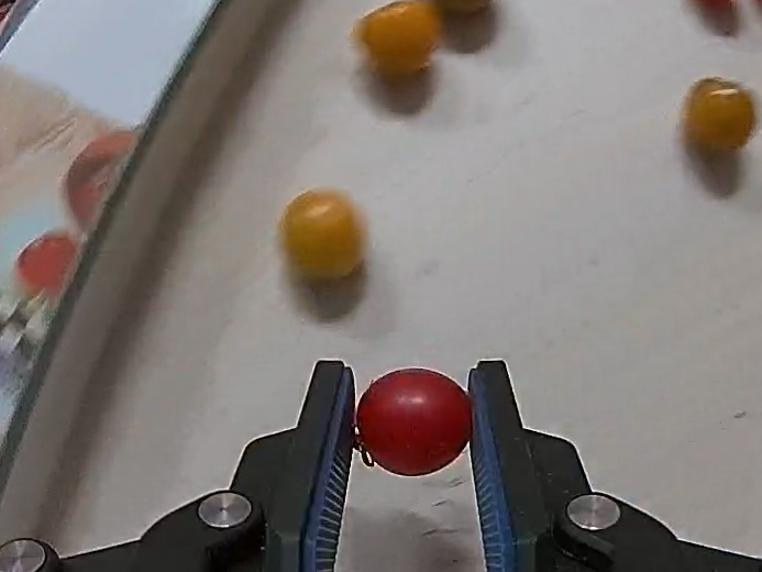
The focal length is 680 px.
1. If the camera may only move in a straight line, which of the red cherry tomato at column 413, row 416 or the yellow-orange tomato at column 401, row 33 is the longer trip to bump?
the yellow-orange tomato
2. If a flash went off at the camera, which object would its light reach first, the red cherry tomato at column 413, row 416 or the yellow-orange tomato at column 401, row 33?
the red cherry tomato
